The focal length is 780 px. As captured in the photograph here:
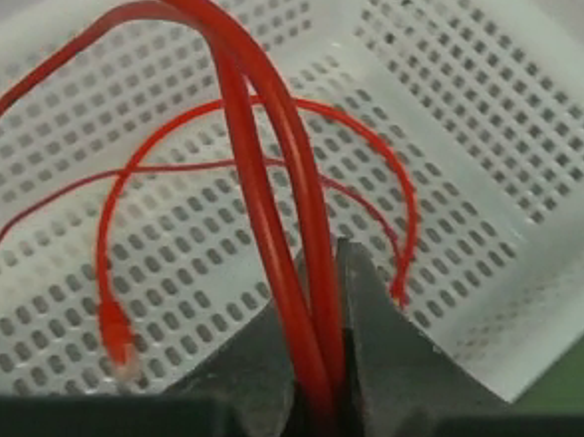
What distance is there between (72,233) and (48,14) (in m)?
0.119

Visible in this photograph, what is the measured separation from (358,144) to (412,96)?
1.69 inches

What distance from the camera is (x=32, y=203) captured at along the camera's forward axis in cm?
43.0

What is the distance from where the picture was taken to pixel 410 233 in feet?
1.434

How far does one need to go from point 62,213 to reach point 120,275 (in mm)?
48

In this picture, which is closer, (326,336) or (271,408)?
(271,408)

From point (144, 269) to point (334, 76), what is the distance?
0.548 feet

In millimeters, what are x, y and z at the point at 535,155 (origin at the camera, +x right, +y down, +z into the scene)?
(129, -33, 403)

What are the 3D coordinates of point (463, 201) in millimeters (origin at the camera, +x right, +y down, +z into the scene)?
(101, -10, 451)

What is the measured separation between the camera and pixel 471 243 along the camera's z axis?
0.441 metres

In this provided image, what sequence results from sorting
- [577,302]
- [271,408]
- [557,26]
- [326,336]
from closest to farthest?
[271,408]
[326,336]
[577,302]
[557,26]

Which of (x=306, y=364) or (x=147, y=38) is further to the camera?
(x=147, y=38)

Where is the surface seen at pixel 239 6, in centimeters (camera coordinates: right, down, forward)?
(-3.0, -12.0, 43.8)

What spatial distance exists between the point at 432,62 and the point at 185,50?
0.139 metres

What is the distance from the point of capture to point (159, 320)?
0.412m

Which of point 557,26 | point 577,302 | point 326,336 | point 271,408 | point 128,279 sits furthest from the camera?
point 128,279

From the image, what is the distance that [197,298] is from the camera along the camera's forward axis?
1.374 feet

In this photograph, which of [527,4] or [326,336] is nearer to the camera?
[326,336]

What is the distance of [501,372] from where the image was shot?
308mm

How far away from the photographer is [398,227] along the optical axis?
0.443 meters

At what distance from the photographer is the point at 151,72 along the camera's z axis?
42.7cm

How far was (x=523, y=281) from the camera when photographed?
41.2cm

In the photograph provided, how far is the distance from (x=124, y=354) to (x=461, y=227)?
0.646 ft
